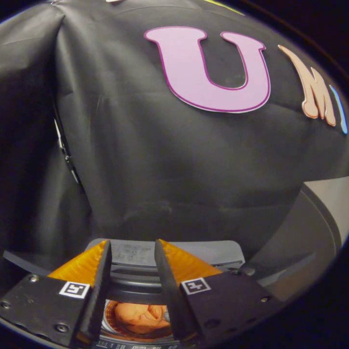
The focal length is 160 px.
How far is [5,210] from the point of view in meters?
0.152

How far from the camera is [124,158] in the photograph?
0.324 meters

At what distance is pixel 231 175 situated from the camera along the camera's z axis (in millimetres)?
350

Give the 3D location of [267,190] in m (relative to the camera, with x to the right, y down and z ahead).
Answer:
(0.246, 0.042, 0.361)

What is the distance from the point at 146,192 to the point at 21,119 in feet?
1.105

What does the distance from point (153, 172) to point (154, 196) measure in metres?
0.076

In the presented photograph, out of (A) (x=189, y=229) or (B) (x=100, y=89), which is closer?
(B) (x=100, y=89)

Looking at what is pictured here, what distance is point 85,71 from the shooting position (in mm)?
210

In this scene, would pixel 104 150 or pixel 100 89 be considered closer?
pixel 100 89

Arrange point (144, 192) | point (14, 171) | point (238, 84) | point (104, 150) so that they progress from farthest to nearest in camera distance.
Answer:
point (144, 192) → point (104, 150) → point (238, 84) → point (14, 171)

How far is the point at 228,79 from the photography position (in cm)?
23.3

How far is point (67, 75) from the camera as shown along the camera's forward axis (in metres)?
0.203

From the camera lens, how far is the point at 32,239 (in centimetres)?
21.0

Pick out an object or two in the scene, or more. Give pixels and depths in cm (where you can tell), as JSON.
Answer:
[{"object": "orange garment", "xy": [140, 317]}, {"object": "washing machine", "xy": [208, 253], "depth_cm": 28.1}]

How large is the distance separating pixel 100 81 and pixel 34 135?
0.601ft

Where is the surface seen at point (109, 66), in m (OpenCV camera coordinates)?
(-0.104, -0.242, 0.219)

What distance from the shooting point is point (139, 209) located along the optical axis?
0.394 metres

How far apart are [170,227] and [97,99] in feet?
1.286
